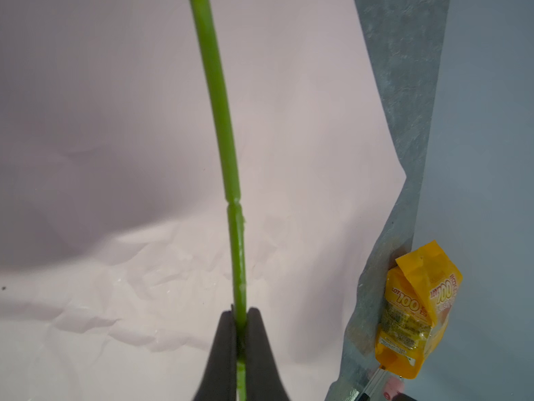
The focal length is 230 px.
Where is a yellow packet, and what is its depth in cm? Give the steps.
Position in the image: (422, 286)
Endpoints: (385, 298), (447, 318)
Size in pixels = √((447 − 385)² + (318 − 298)²) = 65 px
Physical size ≈ 9.5 cm
Distance = focal length × physical size ÷ size in pixels = 230 × 9.5 ÷ 65 = 33.6 cm
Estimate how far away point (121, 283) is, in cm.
11.6
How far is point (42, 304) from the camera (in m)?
0.10
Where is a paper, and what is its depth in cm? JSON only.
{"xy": [69, 260], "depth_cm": 10.1}
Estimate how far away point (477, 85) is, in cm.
31.5
